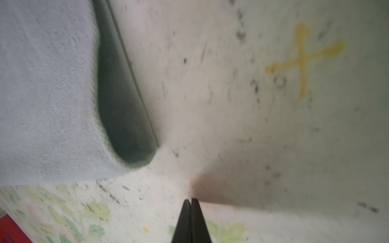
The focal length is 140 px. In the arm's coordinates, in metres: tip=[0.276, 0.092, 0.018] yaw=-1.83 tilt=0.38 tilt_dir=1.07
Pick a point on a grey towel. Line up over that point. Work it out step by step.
Grey towel: at (46, 94)
Going straight down, the gripper lands at: (193, 196)
Error right in the picture ≈ -0.122 m
Error up in the picture ≈ 0.065 m
Picture right, in the arm's axes = (cos(yaw), sin(yaw)) = (cos(-1.83), sin(-1.83)) = (-0.256, -0.967)
Picture up, in the arm's axes = (-sin(yaw), cos(yaw)) = (0.967, -0.256)
Move = error right * picture right + error up * picture up = -0.122 * (-0.256, -0.967) + 0.065 * (0.967, -0.256) = (0.094, 0.101) m
New position = tip + move = (0.276, 0.092) + (0.094, 0.101) = (0.370, 0.193) m
Length of the move = sqrt(0.094^2 + 0.101^2) = 0.138 m
Lined up before moving (within 0.02 m)? 0.138 >= 0.02, so no
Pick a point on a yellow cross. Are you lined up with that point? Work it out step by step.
Yellow cross: at (303, 59)
Going straight down, the gripper lands at: (193, 196)
Error right in the picture ≈ 0.047 m
Error up in the picture ≈ 0.085 m
Picture right, in the arm's axes = (cos(yaw), sin(yaw)) = (cos(-1.83), sin(-1.83)) = (-0.256, -0.967)
Picture up, in the arm's axes = (-sin(yaw), cos(yaw)) = (0.967, -0.256)
Move = error right * picture right + error up * picture up = 0.047 * (-0.256, -0.967) + 0.085 * (0.967, -0.256) = (0.070, -0.067) m
New position = tip + move = (0.276, 0.092) + (0.070, -0.067) = (0.346, 0.025) m
Length of the move = sqrt(0.070^2 + (-0.067)^2) = 0.097 m
Lined up (within 0.02 m)? 0.097 >= 0.02, so no
